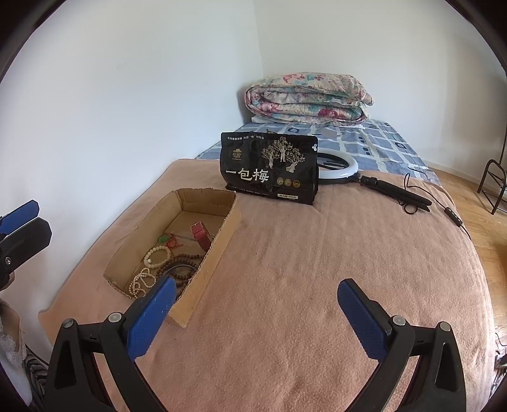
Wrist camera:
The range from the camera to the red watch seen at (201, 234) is 309 millimetres.
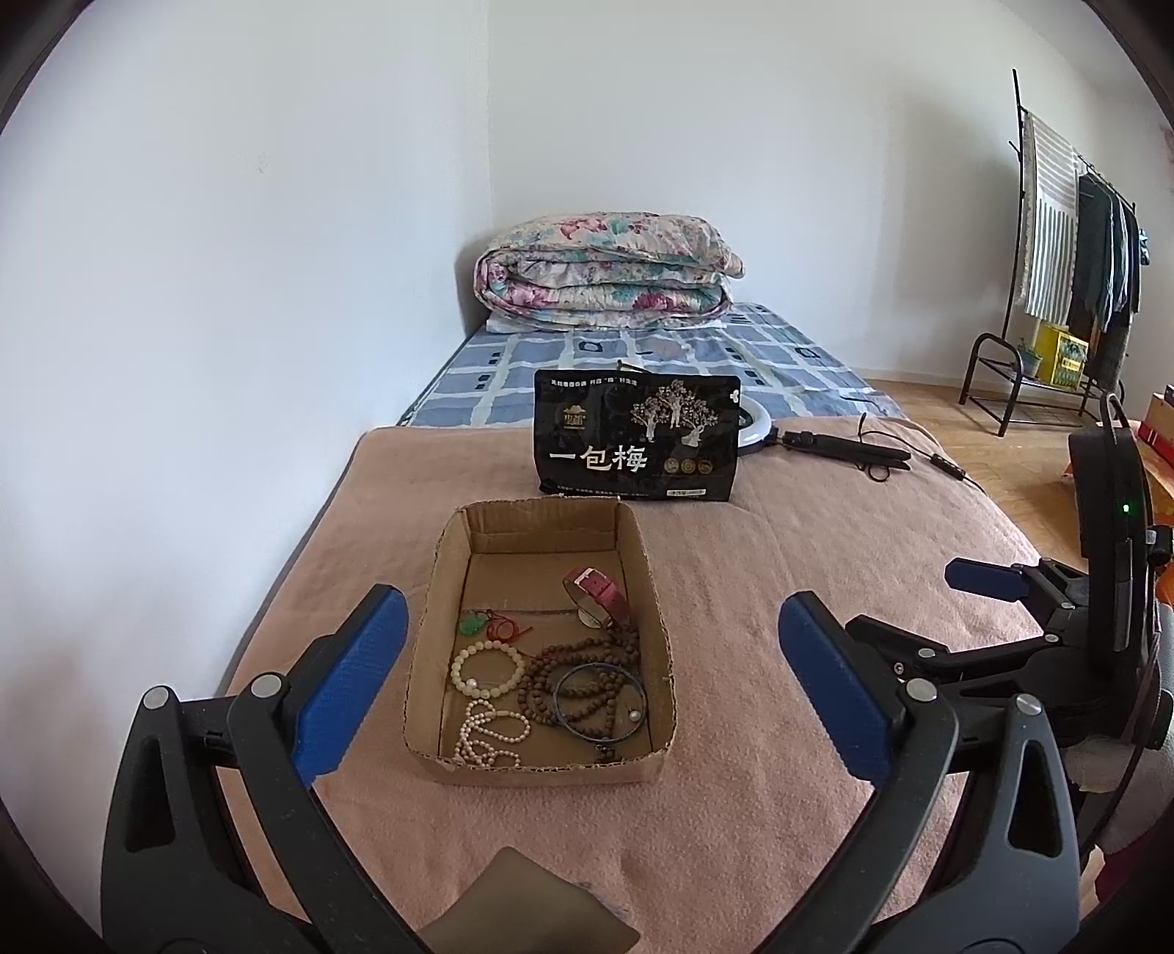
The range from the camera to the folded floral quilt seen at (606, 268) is 1152 millimetres.
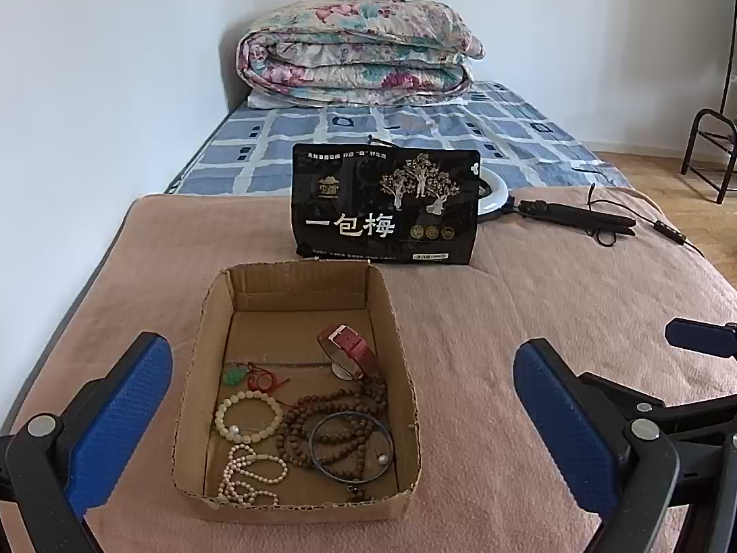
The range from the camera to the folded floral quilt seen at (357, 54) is 1173 millimetres.
